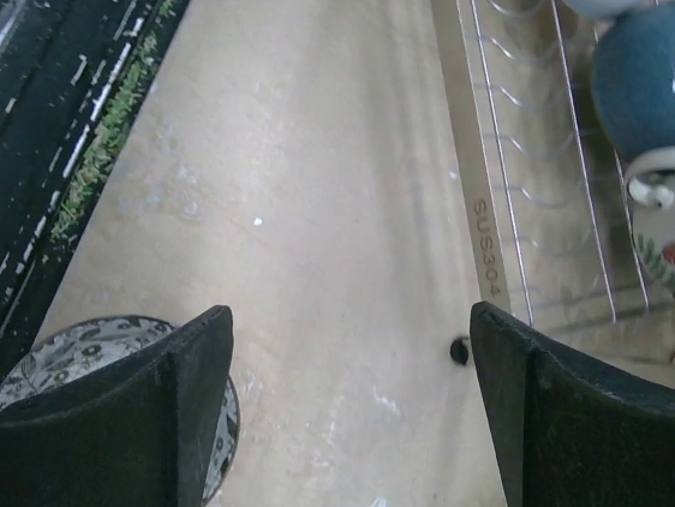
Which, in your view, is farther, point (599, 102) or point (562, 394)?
point (599, 102)

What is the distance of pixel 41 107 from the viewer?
0.952 ft

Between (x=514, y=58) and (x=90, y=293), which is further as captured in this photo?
(x=514, y=58)

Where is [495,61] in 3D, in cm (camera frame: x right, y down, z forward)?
(13.9, -16.8, 41.1)

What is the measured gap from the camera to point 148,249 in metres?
0.304

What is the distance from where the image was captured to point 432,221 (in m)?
0.374

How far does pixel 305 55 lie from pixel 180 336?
0.954 ft

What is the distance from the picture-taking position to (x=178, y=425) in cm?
10.6

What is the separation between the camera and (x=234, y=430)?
0.254 meters

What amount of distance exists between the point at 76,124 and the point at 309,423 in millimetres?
245

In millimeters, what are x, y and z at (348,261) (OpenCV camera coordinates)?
(9, 6, 347)

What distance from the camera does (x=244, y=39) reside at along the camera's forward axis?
0.341 meters

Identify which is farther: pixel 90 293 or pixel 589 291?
pixel 589 291

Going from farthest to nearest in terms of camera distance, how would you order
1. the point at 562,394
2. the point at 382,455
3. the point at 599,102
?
the point at 599,102, the point at 382,455, the point at 562,394

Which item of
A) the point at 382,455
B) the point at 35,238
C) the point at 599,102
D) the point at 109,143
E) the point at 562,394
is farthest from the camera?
the point at 599,102

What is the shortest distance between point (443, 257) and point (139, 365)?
0.993 feet

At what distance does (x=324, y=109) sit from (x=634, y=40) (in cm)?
23.9

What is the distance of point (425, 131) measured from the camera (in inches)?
14.99

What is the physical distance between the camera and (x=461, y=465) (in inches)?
14.09

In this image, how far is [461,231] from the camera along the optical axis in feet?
1.249

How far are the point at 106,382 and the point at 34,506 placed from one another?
29 mm

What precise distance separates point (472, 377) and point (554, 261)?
13.0cm

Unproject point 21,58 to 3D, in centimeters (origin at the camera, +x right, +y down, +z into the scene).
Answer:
(-19.1, -11.8, 28.8)
